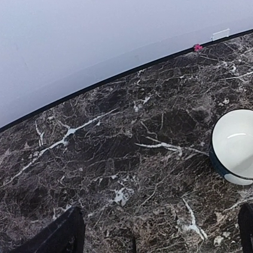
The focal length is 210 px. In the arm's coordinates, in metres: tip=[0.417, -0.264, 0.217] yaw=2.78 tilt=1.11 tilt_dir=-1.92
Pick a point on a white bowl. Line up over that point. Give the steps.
White bowl: at (246, 142)
Spot straight below the gripper: (166, 240)
Error right in the picture ≈ 0.135 m
Error up in the picture ≈ 0.140 m
Picture right, in the arm's axes = (cos(yaw), sin(yaw)) = (cos(2.78), sin(2.78)) = (-0.935, 0.354)
Picture up, in the arm's axes = (-sin(yaw), cos(yaw)) = (-0.354, -0.935)
Move = error right × picture right + error up × picture up = 0.135 × (-0.935, 0.354) + 0.140 × (-0.354, -0.935) = (-0.176, -0.083) m
Goal = tip + move = (0.417, -0.264) + (-0.176, -0.083) = (0.241, -0.347) m
Length of the move = √((-0.176)² + (-0.083)²) = 0.195 m
Lined up before moving (within 0.02 m)? 0.195 ≥ 0.02, so no
